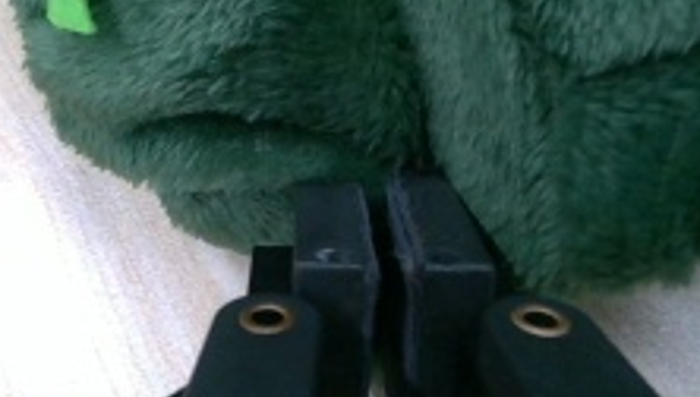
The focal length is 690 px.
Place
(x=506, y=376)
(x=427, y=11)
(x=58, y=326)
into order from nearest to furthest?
(x=506, y=376) < (x=427, y=11) < (x=58, y=326)

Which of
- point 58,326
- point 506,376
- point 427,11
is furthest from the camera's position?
point 58,326

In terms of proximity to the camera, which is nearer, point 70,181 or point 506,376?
point 506,376

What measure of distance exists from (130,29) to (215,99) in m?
0.013

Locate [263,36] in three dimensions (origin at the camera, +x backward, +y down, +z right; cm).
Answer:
(-8.4, -2.0, -1.1)

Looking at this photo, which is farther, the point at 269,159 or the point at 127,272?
the point at 127,272

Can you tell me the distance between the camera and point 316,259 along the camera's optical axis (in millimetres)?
75

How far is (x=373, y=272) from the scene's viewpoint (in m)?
0.075

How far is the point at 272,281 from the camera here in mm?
84

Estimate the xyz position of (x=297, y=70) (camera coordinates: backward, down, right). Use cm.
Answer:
(-8.1, -1.5, -0.6)

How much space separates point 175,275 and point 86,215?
22 millimetres

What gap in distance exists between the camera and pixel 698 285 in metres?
0.114

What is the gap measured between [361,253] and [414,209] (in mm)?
12

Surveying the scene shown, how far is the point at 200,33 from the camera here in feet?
0.255

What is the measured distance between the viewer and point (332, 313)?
0.075 metres

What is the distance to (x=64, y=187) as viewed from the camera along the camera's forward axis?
128mm

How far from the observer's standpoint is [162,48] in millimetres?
76

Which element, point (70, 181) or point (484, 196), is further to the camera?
point (70, 181)

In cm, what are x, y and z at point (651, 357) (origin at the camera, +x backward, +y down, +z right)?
(-11.0, 2.4, 4.6)

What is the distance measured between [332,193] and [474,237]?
0.020 m

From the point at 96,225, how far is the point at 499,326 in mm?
83

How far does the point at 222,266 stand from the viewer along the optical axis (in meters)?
0.119

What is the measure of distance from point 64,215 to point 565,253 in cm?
9.0
